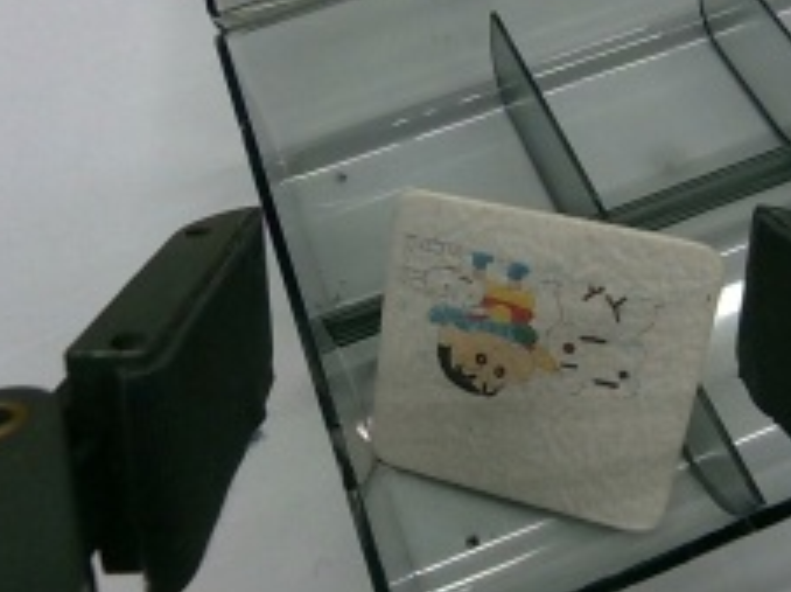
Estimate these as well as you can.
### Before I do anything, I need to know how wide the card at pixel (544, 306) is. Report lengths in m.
0.060 m

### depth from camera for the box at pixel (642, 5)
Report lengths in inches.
8.1 in

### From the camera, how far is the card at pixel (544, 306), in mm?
140 mm

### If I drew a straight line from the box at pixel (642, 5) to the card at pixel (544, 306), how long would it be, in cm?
10.4 cm

